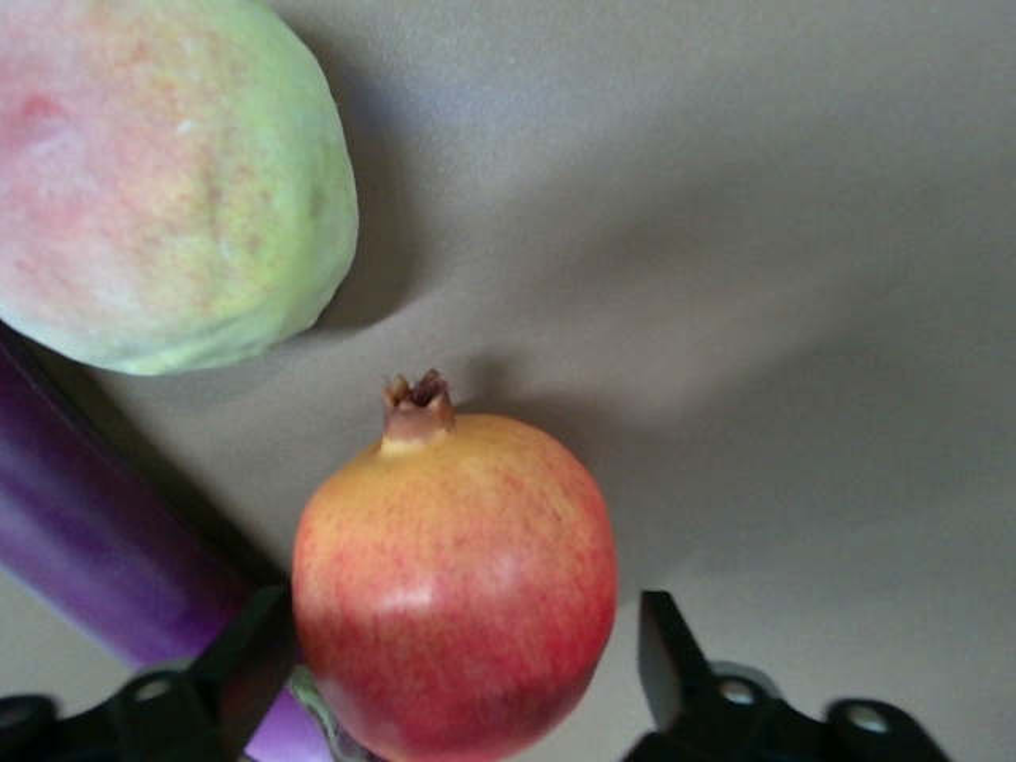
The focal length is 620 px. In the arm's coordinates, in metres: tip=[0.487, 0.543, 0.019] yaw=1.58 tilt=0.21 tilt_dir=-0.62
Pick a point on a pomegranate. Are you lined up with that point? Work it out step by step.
Pomegranate: at (456, 583)
Spot straight below the gripper: (485, 557)
Error right in the image ≈ 0.006 m (measured in the arm's xy plane; from this camera angle, the point appears left of the landing spot)
Error up in the image ≈ 0.038 m (measured in the arm's xy plane; from this camera angle, the point appears below the landing spot)
Image right, in the arm's axes = (cos(yaw), sin(yaw)) = (cos(1.58), sin(1.58)) = (-0.009, 1.000)
Image up, in the arm's axes = (-sin(yaw), cos(yaw)) = (-1.000, -0.009)
Move = error right × image right + error up × image up = 0.006 × (-0.009, 1.000) + 0.038 × (-1.000, -0.009) = (-0.038, 0.006) m
Goal = tip + move = (0.487, 0.543) + (-0.038, 0.006) = (0.449, 0.549) m
Length of the move = √((-0.038)² + 0.006²) = 0.038 m
Lined up (within 0.02 m)? 0.038 ≥ 0.02, so no
